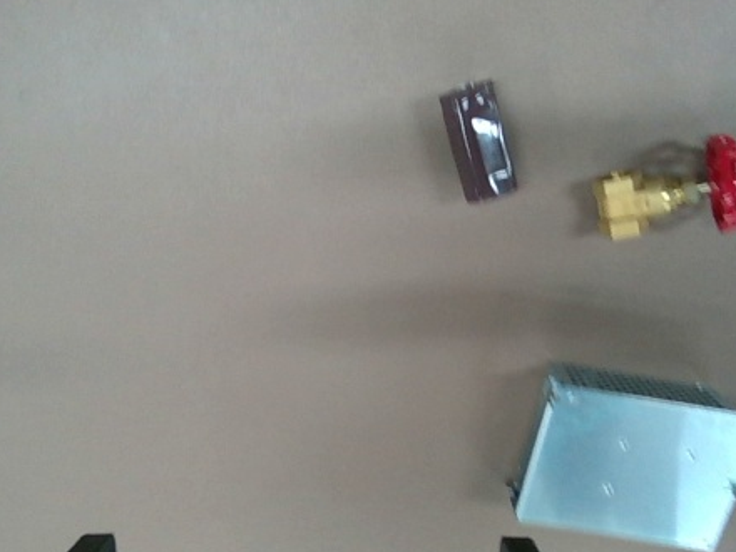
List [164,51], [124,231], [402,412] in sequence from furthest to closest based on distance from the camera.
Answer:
[402,412]
[124,231]
[164,51]

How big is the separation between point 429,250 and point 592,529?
0.208 meters

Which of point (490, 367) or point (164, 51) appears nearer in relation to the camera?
point (164, 51)

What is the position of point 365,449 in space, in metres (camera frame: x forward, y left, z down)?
(0.440, 0.002, 0.119)

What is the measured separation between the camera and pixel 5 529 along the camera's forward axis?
0.464 metres

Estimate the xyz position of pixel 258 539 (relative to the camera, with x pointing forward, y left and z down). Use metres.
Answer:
(0.462, 0.081, 0.194)

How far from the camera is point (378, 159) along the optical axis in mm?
388

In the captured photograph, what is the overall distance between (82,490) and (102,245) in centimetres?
18.7

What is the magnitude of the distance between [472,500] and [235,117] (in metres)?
0.300

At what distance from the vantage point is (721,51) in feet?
1.209

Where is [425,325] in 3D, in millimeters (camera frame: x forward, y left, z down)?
(415, -36, 32)

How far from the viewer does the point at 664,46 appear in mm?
368

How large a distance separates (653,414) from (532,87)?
0.204m

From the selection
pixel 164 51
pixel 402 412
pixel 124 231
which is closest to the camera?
pixel 164 51

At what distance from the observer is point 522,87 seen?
1.233ft

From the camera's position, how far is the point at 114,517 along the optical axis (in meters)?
0.459

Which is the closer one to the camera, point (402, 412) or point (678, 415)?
point (678, 415)

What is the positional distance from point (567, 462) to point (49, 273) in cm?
34.9

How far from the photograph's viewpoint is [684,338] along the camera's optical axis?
0.413m

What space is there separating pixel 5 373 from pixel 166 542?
168 mm

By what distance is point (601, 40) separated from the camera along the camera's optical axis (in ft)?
1.209

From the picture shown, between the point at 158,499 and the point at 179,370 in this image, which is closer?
the point at 179,370

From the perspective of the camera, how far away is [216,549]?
0.465 meters
